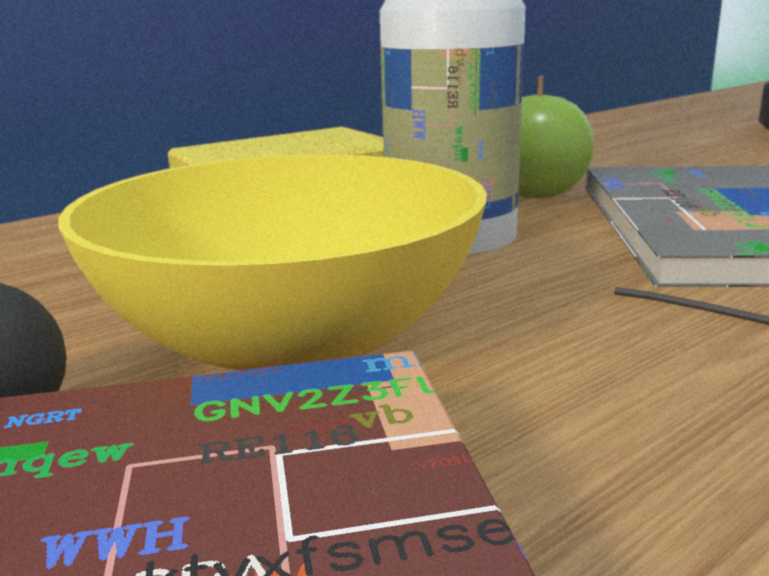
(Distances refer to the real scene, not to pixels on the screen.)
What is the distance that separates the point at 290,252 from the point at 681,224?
167 mm

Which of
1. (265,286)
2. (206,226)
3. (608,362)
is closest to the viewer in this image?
(265,286)

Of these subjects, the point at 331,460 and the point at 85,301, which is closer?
the point at 331,460

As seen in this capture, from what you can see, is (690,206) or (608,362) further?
(690,206)

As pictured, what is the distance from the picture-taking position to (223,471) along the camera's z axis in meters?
0.144

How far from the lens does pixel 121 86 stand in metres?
0.633

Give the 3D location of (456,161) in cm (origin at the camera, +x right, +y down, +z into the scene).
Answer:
(3.0, -5.4, 32.0)

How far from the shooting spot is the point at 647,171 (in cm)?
41.9

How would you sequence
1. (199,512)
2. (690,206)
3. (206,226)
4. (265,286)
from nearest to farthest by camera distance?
(199,512)
(265,286)
(206,226)
(690,206)

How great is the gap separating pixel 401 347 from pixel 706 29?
1125mm

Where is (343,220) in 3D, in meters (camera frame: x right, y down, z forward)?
(-0.016, -0.027, 0.301)

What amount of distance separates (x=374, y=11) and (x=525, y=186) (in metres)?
0.444

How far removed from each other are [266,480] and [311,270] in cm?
6.1

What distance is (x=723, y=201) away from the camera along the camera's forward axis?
0.358 meters

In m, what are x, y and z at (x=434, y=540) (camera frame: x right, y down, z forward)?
(0.008, 0.042, 0.124)

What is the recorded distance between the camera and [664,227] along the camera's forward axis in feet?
1.057

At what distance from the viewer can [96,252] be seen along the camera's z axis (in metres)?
0.197

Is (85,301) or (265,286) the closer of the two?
(265,286)

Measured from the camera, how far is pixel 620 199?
0.366 meters

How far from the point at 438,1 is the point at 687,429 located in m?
0.191

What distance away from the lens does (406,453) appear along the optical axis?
0.148 metres

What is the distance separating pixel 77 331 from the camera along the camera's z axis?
0.269 m

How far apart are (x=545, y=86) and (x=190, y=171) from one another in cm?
76.4
